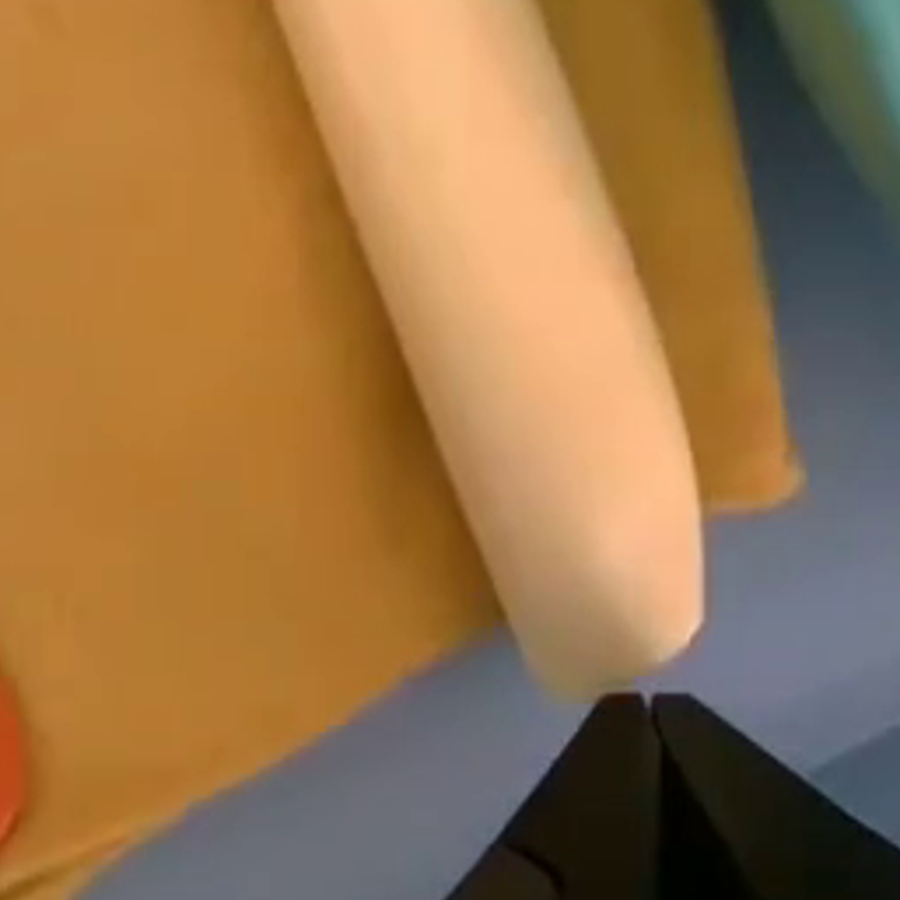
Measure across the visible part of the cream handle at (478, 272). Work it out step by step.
Actual size: about 2.1 cm
Endpoints: (386, 307), (618, 219)
Size in the image = sqrt((618 - 386)^2 + (307 - 219)^2) = 248 px
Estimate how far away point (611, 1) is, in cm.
9.5
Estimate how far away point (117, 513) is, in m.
0.091
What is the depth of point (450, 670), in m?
0.114
